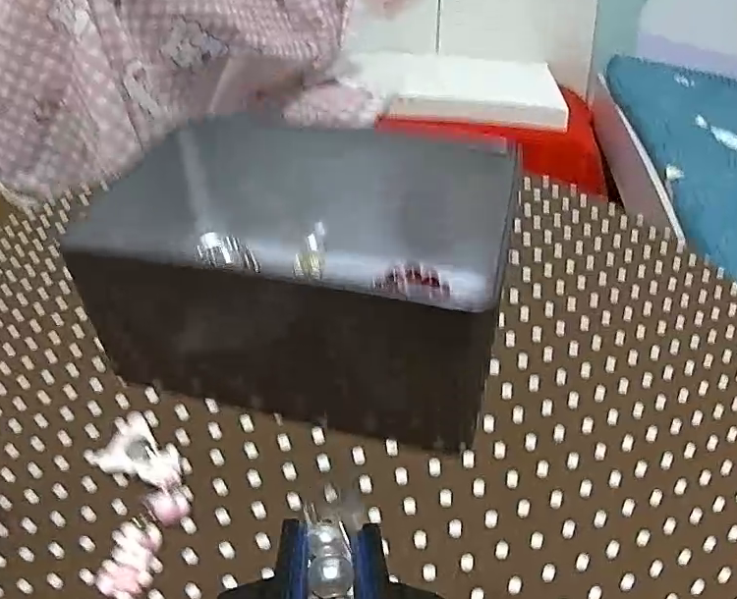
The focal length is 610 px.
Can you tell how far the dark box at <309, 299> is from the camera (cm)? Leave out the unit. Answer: 16.7
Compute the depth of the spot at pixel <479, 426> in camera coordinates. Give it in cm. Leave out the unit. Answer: 20.8
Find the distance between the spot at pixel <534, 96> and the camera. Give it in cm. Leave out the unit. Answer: 119.7
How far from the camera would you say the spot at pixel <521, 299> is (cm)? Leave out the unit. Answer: 25.8
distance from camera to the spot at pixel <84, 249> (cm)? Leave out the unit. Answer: 17.9
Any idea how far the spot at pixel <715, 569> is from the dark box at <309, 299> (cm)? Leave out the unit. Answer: 15.7
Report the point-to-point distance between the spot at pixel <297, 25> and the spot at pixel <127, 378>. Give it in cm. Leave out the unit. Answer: 99.8
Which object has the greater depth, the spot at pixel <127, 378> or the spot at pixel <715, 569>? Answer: spot at pixel <127, 378>
